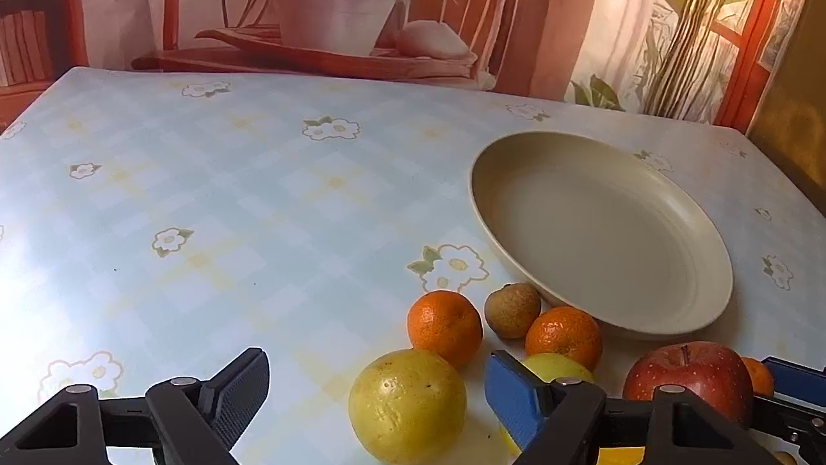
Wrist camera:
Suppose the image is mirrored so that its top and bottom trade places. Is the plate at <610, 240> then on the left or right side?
Right.
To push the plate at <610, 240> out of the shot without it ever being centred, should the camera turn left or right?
Left.
